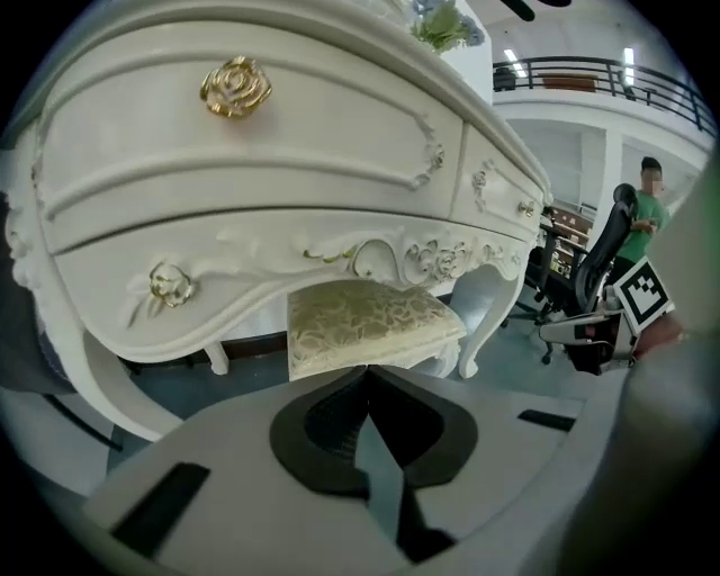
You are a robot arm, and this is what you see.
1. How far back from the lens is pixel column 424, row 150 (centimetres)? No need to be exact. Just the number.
11
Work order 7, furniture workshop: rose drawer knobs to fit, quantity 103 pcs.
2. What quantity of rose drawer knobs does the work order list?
The work order lists 103 pcs of rose drawer knobs.
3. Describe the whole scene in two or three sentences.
A gripper is in front of an ornate white dressing table with carved flowers and rose-shaped knobs, with a patterned seat tucked in below. Behind it on the right is a large indoor space with office chairs, a person in a green top and an upper level with a dark railing. The view is curved and dark at the corners, as if through a fisheye lens.
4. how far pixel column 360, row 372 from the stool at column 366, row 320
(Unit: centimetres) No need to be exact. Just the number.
18
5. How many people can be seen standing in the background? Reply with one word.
One
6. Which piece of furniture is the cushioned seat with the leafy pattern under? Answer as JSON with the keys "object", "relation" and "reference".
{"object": "patterned cushioned seat", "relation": "under", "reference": "ornate white table"}
